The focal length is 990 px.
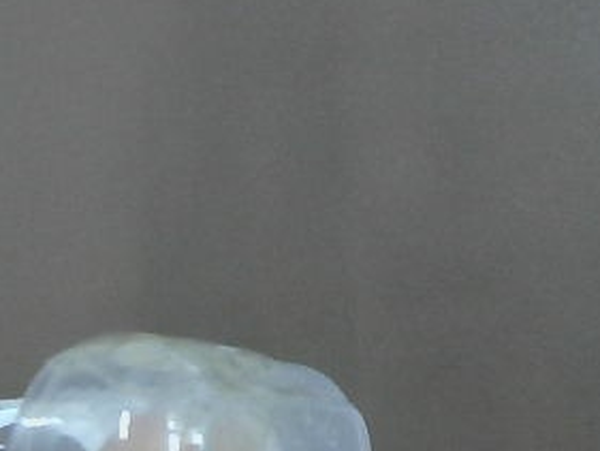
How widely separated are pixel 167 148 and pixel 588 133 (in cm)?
13.8

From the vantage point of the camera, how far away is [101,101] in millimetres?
346

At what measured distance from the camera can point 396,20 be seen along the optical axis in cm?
32.2

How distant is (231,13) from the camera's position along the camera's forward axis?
33.9 cm

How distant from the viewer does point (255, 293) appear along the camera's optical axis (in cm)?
31.6

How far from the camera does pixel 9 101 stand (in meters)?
0.356

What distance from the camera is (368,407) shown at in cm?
29.8

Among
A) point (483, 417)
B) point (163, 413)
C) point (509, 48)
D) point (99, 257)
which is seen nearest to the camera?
point (163, 413)

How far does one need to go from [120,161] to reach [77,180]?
0.052 feet

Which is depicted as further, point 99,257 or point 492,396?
point 99,257

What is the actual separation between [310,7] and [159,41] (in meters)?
0.054

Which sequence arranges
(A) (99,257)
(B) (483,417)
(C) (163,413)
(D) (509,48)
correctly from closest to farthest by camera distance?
1. (C) (163,413)
2. (B) (483,417)
3. (D) (509,48)
4. (A) (99,257)

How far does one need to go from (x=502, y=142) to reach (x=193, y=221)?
0.338ft

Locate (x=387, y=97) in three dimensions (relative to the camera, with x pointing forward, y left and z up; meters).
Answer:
(0.317, -0.028, 0.041)

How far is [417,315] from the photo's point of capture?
299 millimetres

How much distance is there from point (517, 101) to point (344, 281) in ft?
0.256

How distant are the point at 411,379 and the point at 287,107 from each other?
9.7 cm

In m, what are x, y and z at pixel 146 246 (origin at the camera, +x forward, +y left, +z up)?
(0.330, 0.049, -0.007)

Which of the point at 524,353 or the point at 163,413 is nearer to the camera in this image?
the point at 163,413

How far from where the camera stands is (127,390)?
0.188 meters

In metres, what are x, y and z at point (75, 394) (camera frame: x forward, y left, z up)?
(0.186, 0.040, -0.030)

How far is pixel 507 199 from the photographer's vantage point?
298 millimetres

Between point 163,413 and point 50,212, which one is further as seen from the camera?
point 50,212
